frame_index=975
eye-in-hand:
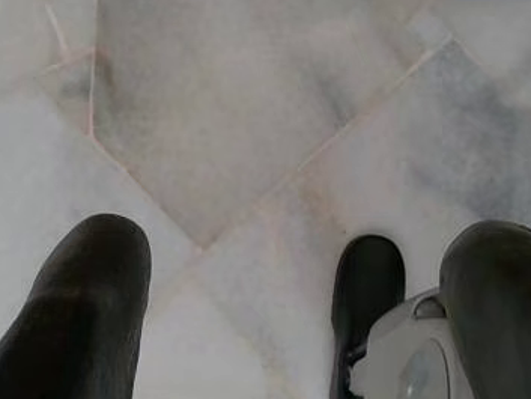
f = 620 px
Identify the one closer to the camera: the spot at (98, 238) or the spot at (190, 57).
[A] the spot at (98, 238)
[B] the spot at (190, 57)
A
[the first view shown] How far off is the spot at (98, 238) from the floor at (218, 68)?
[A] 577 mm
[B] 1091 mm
A
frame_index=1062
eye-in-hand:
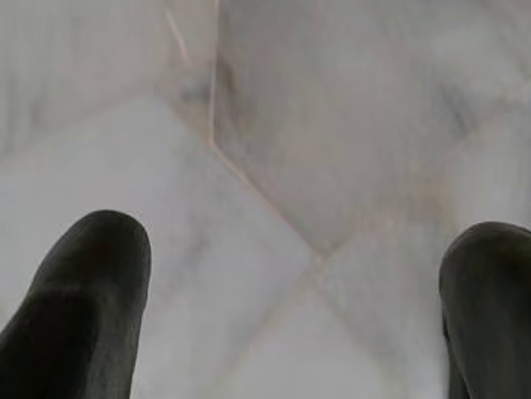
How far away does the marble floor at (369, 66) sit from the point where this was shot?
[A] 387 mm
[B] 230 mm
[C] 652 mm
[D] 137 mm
C
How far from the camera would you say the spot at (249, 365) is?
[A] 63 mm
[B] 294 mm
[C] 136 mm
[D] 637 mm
D
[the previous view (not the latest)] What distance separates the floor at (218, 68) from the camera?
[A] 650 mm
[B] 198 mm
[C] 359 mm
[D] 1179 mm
A
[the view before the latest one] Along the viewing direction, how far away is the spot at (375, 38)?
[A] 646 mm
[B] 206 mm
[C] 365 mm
A
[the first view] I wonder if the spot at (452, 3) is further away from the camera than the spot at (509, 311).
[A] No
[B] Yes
B
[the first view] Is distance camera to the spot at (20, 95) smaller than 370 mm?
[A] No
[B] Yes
A
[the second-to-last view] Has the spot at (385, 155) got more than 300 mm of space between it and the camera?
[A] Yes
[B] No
A
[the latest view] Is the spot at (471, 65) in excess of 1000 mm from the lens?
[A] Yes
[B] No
B
